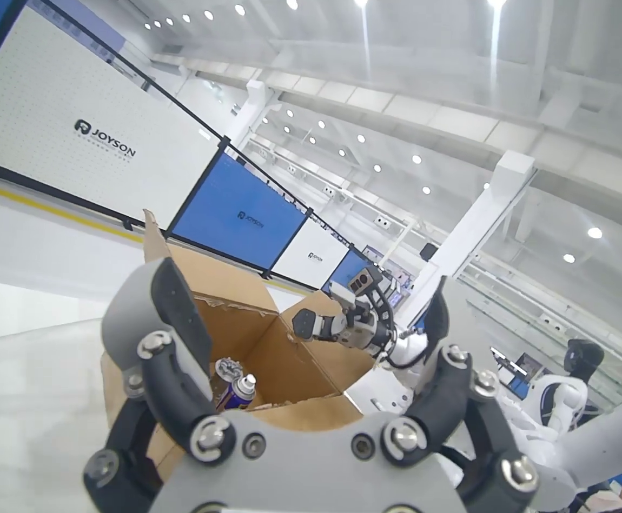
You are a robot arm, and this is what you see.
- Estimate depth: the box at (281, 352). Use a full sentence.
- From the viewpoint of this photo, the box at (281, 352) is 56.0 cm away.
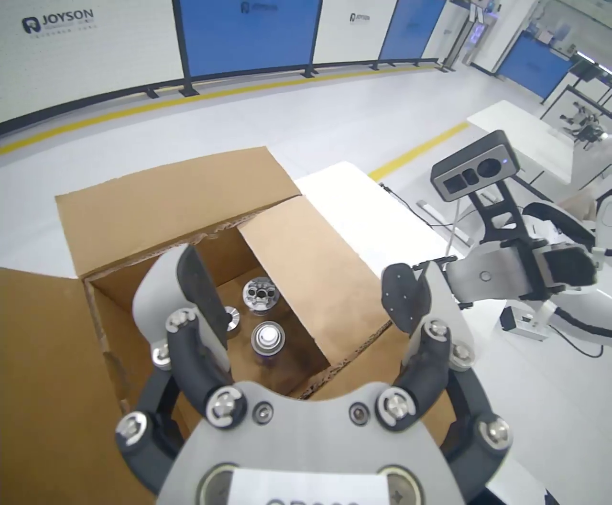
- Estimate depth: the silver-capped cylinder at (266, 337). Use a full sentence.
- From the viewpoint of this photo, the silver-capped cylinder at (266, 337) is 28.4 cm away.
